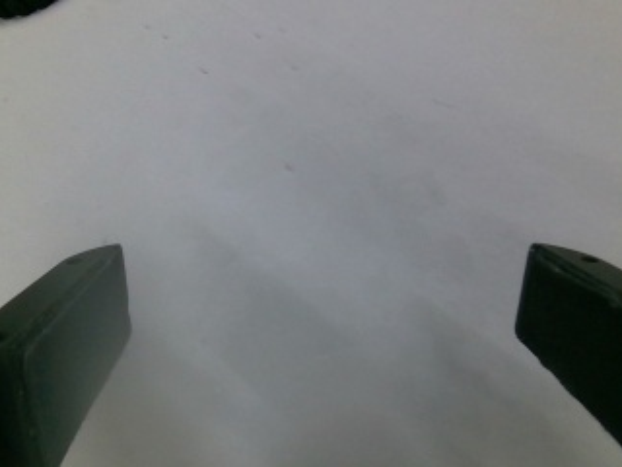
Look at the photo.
Figure out whether the spot at <137, 181> or the spot at <381, 434> is nearer the camera.
the spot at <381, 434>

Figure out whether the spot at <374, 224> or the spot at <166, 41> is nearer the camera.
the spot at <374, 224>

Figure out whether the spot at <152, 43> or the spot at <479, 279> is nearer the camera.
the spot at <479, 279>

Q: distance between the spot at <479, 279> and the spot at <166, 41>? I need it in inches.
5.7in

How far is it from the spot at <374, 224> over to the spot at <8, 240>? I need it in inches.
4.7in

Guess how far the spot at <8, 240> is from the lens. I need it in inches.
5.2in

